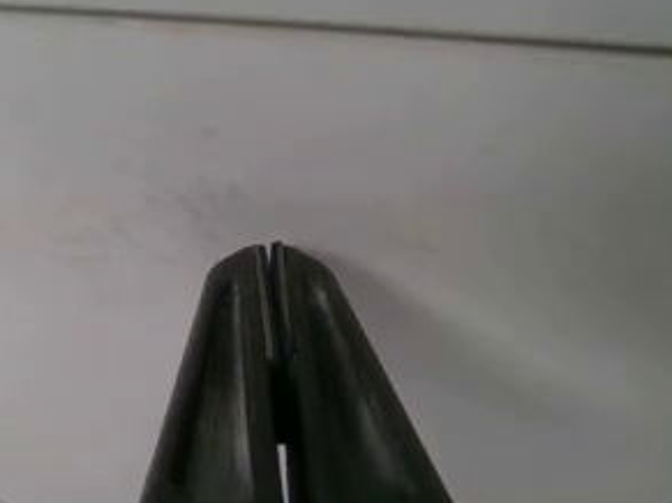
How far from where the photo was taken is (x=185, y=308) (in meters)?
0.159

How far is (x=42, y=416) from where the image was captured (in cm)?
24.2

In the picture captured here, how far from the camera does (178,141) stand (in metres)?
0.114

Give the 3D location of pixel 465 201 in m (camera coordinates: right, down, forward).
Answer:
(0.019, -0.007, 0.121)

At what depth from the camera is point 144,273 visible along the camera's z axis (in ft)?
0.484

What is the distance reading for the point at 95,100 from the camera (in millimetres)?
107

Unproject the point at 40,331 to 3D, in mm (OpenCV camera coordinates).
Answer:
(-74, 20, 179)

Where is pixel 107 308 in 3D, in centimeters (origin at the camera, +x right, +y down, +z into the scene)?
(-5.1, 1.2, 16.3)

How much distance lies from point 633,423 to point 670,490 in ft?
0.147

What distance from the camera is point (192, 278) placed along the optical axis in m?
0.146

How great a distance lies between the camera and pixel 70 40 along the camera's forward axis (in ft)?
0.324

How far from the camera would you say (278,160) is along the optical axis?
117 mm

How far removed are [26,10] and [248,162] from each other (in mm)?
39

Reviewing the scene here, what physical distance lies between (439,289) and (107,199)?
0.204 ft

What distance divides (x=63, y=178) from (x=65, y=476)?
22.9 cm

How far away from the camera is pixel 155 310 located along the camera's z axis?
0.527 ft
